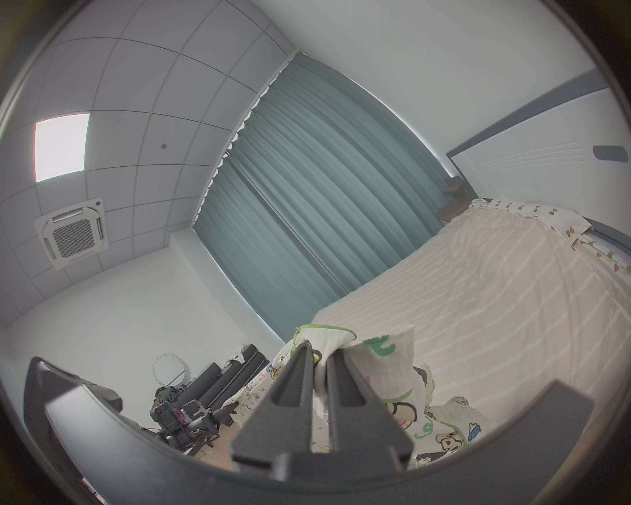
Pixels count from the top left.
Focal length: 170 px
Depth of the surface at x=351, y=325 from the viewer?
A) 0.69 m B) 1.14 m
B)
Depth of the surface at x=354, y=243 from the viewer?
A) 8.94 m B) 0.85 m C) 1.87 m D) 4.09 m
C)
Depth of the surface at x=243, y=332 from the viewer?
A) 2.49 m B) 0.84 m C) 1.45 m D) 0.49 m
A)
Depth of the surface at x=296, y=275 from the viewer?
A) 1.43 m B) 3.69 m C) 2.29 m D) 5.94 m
C)
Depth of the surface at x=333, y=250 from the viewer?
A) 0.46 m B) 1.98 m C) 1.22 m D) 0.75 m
B)
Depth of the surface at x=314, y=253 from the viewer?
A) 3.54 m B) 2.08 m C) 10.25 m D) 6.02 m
B)
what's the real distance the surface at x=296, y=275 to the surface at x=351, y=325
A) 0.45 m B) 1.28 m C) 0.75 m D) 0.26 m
B)
